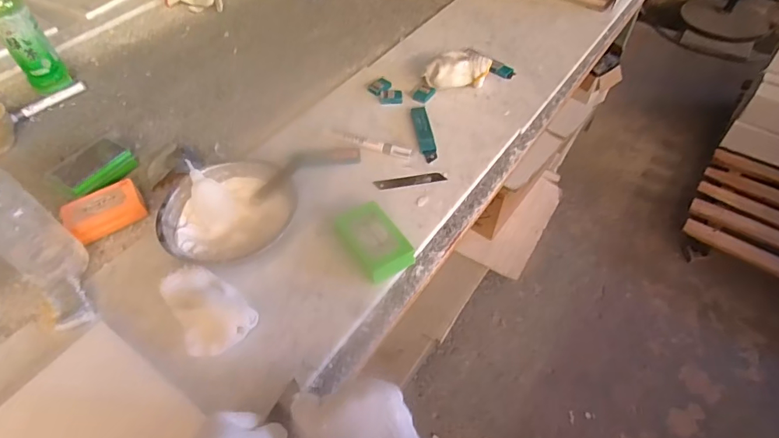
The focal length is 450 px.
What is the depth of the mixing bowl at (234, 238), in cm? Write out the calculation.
Opposite edges: (155, 230), (297, 194)
Physical span ~ 18.2 cm
Apparent span = sqrt((297 - 155)**2 + (230 - 194)**2) = 146 px
Depth = focal length * physical span / apparent span = 450 * 18.2 / 146 = 56.1 cm
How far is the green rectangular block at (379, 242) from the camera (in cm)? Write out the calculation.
Opposite edges: (349, 209), (398, 272)
Physical span ~ 9.6 cm
Apparent span = sqrt((398 - 349)**2 + (272 - 209)**2) = 80 px
Depth = focal length * physical span / apparent span = 450 * 9.6 / 80 = 54.0 cm
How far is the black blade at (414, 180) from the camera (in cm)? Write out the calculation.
Opposite edges: (375, 186), (444, 176)
Physical span ~ 9.8 cm
Apparent span = sqrt((444 - 375)**2 + (186 - 176)**2) = 70 px
Depth = focal length * physical span / apparent span = 450 * 9.8 / 70 = 63.0 cm
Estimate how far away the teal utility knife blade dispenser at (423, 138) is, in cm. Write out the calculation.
Opposite edges: (416, 107), (431, 162)
Physical span ~ 8.6 cm
Apparent span = sqrt((431 - 416)**2 + (162 - 107)**2) = 57 px
Depth = focal length * physical span / apparent span = 450 * 8.6 / 57 = 67.9 cm
